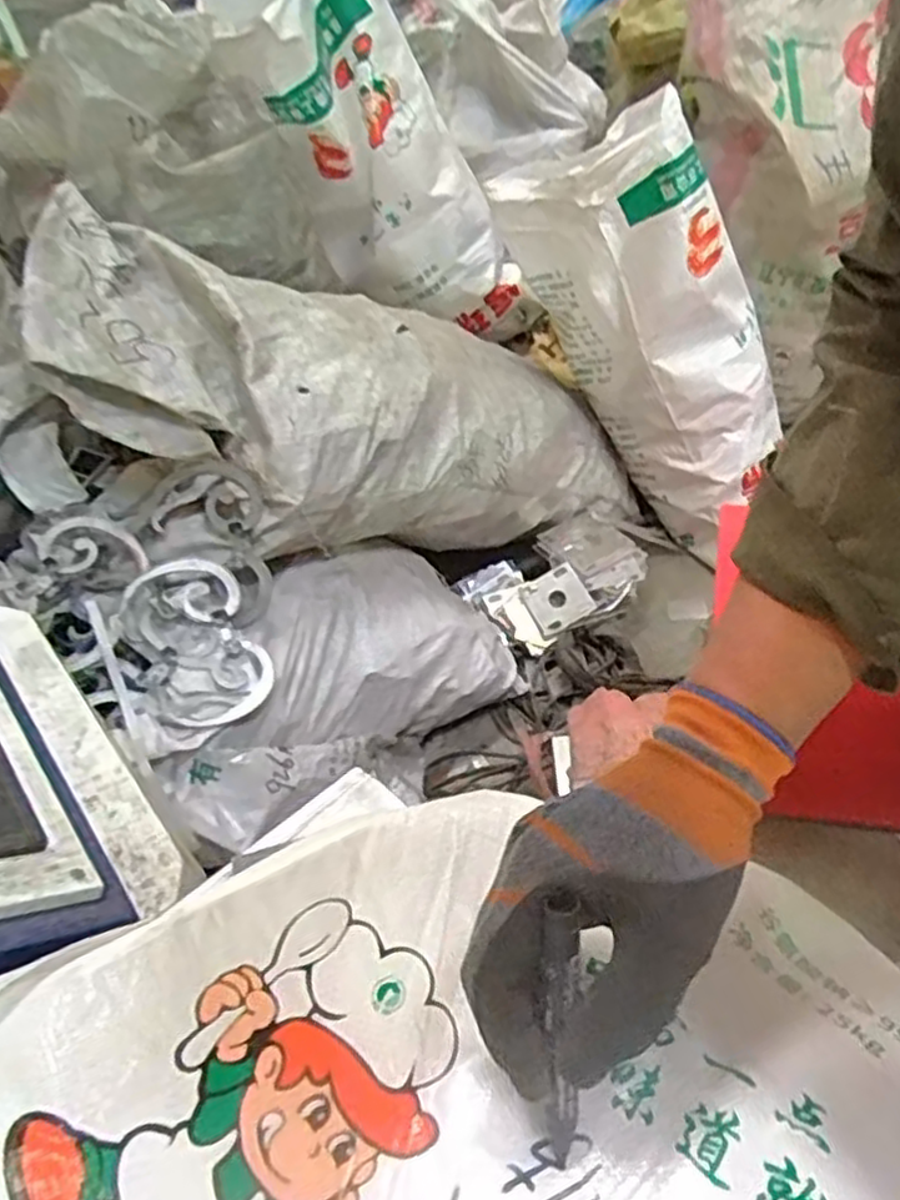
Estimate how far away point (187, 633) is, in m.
0.96
